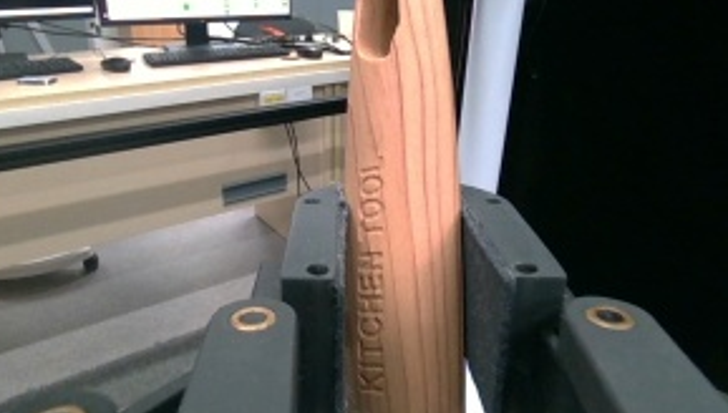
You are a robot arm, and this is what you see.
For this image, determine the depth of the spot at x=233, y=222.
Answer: 2.18 metres
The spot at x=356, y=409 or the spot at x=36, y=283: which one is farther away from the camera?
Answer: the spot at x=36, y=283
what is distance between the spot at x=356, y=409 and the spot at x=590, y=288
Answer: 1.39 metres
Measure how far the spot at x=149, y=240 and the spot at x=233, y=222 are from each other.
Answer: 0.33 metres
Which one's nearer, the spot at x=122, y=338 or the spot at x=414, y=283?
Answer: the spot at x=414, y=283
